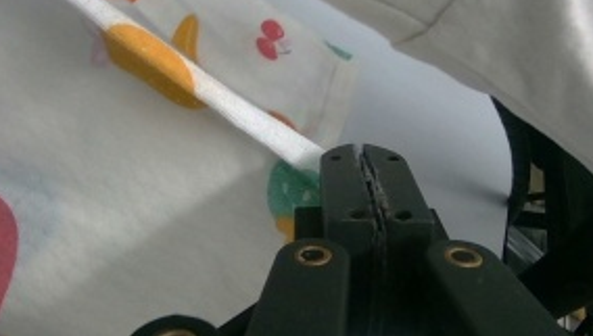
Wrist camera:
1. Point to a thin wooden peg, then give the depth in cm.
Thin wooden peg not visible.
2. Depth-wise, which is further back, the point at (28, 291) or the point at (49, 157)?
point at (49, 157)
3. At which pixel can you see any cloth, and how far away, in cm?
(34, 163), 15.2 centimetres
